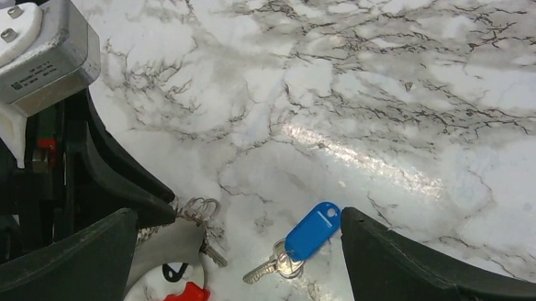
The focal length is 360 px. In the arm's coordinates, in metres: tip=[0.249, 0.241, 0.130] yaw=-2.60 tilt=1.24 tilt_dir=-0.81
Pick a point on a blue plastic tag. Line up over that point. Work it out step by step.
Blue plastic tag: at (320, 223)
Going straight down, the gripper lands at: (332, 241)
Gap right in the picture ≈ -0.007 m
Gap up in the picture ≈ 0.012 m
Picture right, in the arm's axes = (cos(yaw), sin(yaw)) = (cos(-2.60), sin(-2.60)) = (-0.857, -0.516)
Picture up, in the arm's axes = (-sin(yaw), cos(yaw)) = (0.516, -0.857)
Move = gap right · picture right + gap up · picture up = -0.007 · (-0.857, -0.516) + 0.012 · (0.516, -0.857) = (0.012, -0.007) m
Target = tip + move = (0.249, 0.241) + (0.012, -0.007) = (0.261, 0.234) m
Length of the move = √(0.012² + (-0.007)²) = 0.014 m
Lined up already (within 0.02 m)? 0.014 < 0.02, so yes
